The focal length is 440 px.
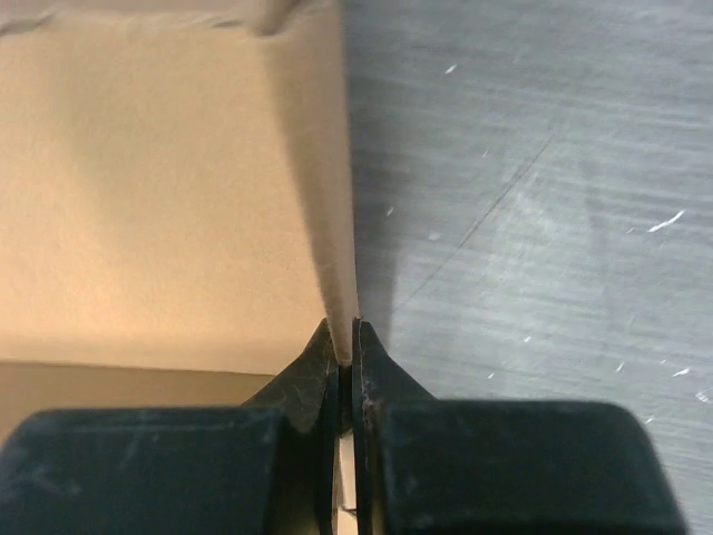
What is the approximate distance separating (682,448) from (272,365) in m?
0.202

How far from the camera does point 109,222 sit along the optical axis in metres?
0.187

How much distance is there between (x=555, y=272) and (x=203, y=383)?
175 mm

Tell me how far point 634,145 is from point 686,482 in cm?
17.3

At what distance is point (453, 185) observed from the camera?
0.175m

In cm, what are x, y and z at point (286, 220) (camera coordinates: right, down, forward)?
(-2.6, -2.1, 17.7)

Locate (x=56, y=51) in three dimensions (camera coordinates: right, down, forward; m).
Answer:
(-0.106, -0.079, 0.155)

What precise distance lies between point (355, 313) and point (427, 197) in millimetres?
61

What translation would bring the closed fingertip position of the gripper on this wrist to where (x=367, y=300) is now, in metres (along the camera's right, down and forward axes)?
(0.010, -0.005, 0.052)

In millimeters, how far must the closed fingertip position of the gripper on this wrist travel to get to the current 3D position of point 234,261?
66

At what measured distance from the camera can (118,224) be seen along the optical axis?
18.7 cm

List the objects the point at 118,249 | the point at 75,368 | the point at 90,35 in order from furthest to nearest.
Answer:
the point at 75,368 > the point at 118,249 > the point at 90,35

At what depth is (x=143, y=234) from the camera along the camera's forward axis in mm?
188

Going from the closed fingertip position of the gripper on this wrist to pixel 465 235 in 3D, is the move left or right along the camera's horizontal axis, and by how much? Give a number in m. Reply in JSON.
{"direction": "right", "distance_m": 0.050}

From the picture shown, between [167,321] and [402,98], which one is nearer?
[402,98]

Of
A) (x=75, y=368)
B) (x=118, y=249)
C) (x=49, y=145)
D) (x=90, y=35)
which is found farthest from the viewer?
(x=75, y=368)

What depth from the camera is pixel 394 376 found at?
9.3 centimetres

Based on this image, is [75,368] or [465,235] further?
[75,368]

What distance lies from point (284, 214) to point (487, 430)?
0.152 metres

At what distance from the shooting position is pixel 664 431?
0.206 meters

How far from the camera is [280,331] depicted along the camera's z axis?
0.203 metres

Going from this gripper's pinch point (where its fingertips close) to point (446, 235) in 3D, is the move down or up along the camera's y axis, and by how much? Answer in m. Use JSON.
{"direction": "up", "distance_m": 0.033}

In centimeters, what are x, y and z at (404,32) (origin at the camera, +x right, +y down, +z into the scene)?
(2.0, -8.6, 15.6)

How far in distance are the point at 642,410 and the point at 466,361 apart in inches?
3.37

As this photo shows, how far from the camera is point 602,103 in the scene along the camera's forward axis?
0.155 meters

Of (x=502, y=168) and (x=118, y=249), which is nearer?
(x=502, y=168)

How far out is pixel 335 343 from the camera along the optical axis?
116mm
